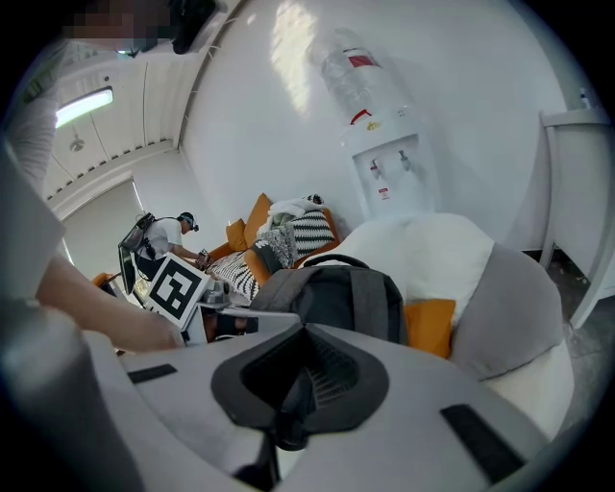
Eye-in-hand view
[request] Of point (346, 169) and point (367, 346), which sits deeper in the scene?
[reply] point (346, 169)
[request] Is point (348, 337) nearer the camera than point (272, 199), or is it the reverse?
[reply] point (348, 337)
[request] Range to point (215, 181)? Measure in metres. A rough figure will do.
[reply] 1.74
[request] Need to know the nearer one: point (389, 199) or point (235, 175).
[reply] point (389, 199)
